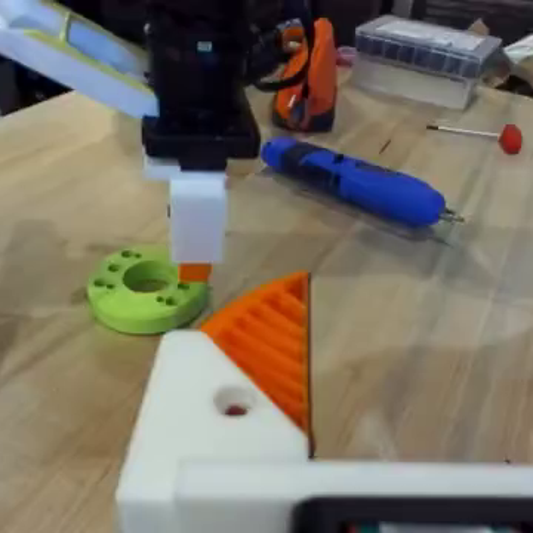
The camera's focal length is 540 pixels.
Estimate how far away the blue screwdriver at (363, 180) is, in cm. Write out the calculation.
True size ~ 4.4 cm
Edge pixels: (355, 205), (369, 163)
Size in the image = sqrt((369 - 355)**2 + (205 - 163)**2) = 44 px
Depth = focal length * true size / size in the image = 540 * 4.4 / 44 = 54.0 cm
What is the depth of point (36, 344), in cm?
37.2
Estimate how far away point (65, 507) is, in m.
0.285
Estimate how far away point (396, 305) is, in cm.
44.1
